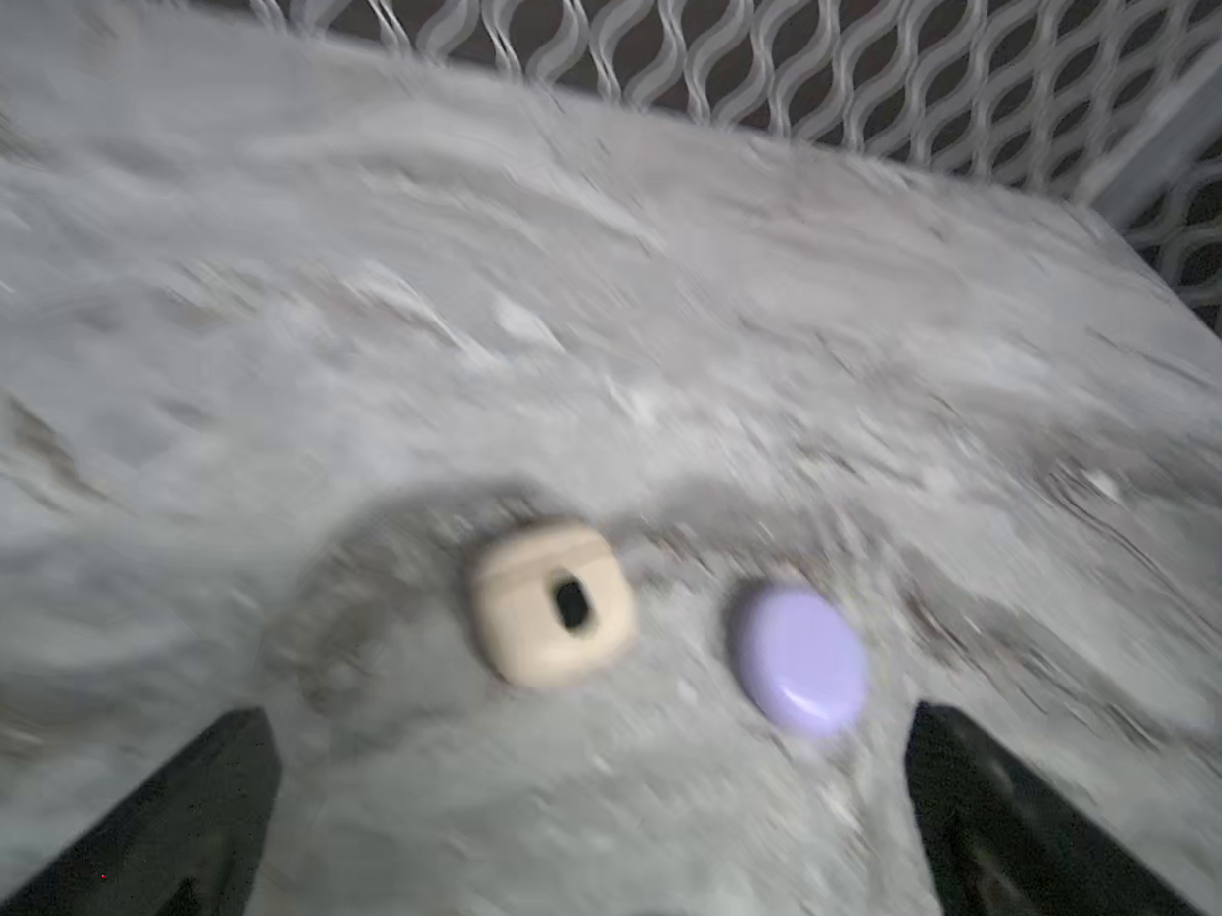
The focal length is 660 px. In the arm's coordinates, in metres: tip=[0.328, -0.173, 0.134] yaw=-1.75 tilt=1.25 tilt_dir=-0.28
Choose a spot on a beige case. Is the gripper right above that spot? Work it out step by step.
Beige case: pixel (551, 603)
Going straight down, the gripper lands at: (450, 900)
Gap right in the picture ~ 0.020 m
Gap up in the picture ~ 0.072 m
Picture right, in the arm's axes = (cos(yaw), sin(yaw)) = (cos(-1.75), sin(-1.75)) = (-0.178, -0.984)
Picture up, in the arm's axes = (-sin(yaw), cos(yaw)) = (0.984, -0.178)
Move = gap right * picture right + gap up * picture up = 0.020 * (-0.178, -0.984) + 0.072 * (0.984, -0.178) = (0.067, -0.032) m
Goal = tip + move = (0.328, -0.173) + (0.067, -0.032) = (0.395, -0.205) m
Distance to move = sqrt(0.067**2 + (-0.032)**2) = 0.074 m
Lined up (within 0.02 m)? 0.074 >= 0.02, so no
